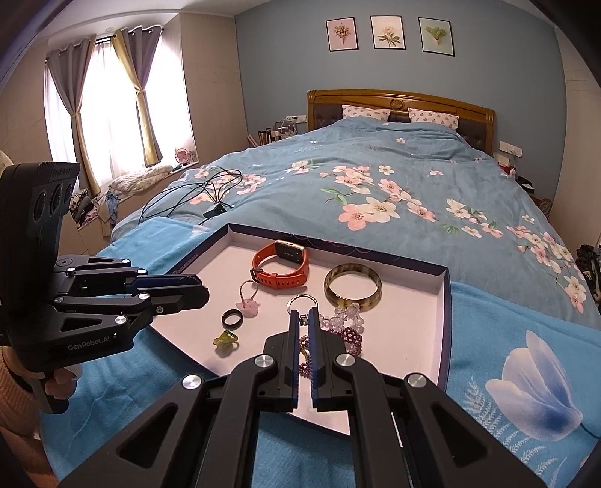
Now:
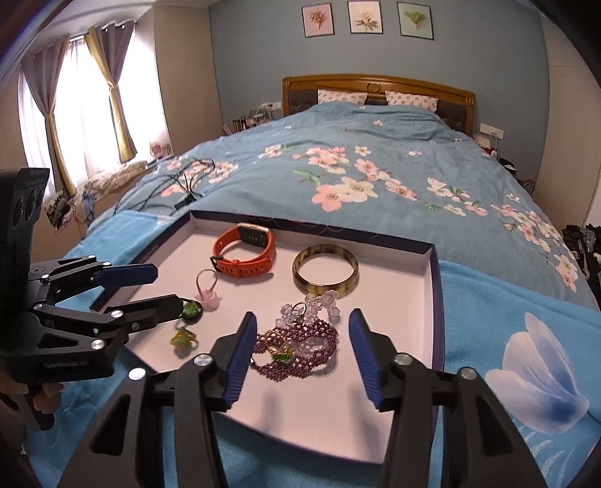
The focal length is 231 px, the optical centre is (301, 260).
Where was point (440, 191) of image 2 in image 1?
[458, 212]
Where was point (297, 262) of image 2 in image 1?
[328, 278]
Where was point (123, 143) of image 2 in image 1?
[149, 148]
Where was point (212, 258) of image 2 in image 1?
[252, 270]
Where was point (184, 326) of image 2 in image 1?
[228, 329]
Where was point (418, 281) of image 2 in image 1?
[432, 300]
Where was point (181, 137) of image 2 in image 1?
[207, 145]
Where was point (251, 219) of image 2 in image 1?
[286, 236]
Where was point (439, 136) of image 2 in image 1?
[459, 155]
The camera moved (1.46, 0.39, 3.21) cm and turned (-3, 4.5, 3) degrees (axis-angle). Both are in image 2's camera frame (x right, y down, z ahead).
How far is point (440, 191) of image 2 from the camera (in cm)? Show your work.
In image 1: (458, 212)
Lens distortion: too large to triangulate
Depth: about 57.9 cm
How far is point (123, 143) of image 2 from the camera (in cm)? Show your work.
In image 1: (149, 148)
Lens distortion: too large to triangulate
Depth: about 160.8 cm
